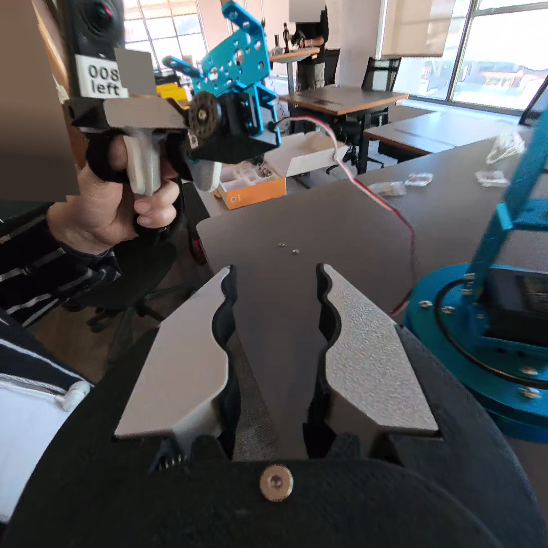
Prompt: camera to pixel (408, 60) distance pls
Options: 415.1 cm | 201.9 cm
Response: 415.1 cm

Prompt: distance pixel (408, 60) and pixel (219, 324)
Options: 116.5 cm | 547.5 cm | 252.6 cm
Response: 547.5 cm

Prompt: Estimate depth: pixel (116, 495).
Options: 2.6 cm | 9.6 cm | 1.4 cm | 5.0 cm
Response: 5.0 cm

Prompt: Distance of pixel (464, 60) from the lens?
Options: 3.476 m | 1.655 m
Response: 3.476 m

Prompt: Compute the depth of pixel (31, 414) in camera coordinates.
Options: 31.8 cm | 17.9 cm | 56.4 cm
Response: 17.9 cm

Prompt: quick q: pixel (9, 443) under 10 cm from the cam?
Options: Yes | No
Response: No

